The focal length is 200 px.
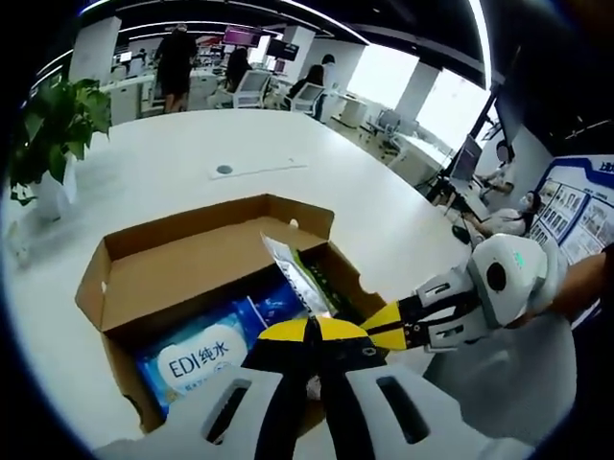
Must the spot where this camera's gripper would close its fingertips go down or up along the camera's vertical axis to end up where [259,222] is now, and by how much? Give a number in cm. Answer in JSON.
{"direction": "up", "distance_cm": 6.0}

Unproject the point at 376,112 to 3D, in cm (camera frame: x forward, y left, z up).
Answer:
(434.7, -157.3, 292.0)

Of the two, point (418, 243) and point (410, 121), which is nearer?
point (418, 243)

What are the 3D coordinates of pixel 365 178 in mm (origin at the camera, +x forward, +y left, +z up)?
(672, -176, 172)

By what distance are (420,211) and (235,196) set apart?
600 millimetres

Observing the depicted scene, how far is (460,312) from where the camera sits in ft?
0.470

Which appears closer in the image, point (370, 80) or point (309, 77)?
point (309, 77)

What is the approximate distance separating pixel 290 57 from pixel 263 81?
151.5 centimetres

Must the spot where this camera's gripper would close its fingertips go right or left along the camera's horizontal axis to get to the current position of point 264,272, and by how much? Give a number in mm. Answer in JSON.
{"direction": "left", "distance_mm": 51}

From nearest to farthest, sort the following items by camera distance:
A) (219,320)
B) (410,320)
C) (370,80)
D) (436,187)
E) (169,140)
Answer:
1. (410,320)
2. (219,320)
3. (169,140)
4. (436,187)
5. (370,80)

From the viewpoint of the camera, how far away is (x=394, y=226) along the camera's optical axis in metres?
0.519

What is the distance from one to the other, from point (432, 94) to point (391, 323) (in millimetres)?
5375

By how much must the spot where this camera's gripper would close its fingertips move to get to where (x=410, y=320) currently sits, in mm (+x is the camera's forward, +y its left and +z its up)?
(29, -88, -31)

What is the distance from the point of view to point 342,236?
42.2 centimetres

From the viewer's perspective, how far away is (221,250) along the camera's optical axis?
23.9 cm

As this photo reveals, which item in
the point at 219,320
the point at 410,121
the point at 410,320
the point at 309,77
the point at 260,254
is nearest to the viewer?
the point at 410,320

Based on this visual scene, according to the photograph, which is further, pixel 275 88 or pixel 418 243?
pixel 275 88

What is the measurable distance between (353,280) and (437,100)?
17.223ft

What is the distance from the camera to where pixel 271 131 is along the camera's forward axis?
2.381 feet

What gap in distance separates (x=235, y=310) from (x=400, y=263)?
36.0 centimetres

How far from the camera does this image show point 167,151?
1.434 ft

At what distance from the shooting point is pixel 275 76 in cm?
300.8

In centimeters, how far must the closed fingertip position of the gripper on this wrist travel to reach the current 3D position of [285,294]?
11.6

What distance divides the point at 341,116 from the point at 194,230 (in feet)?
16.755

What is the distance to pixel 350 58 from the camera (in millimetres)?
4236

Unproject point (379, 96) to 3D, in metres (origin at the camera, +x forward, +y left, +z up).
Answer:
(4.281, -1.703, 3.447)

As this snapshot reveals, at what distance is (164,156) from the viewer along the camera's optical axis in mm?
419
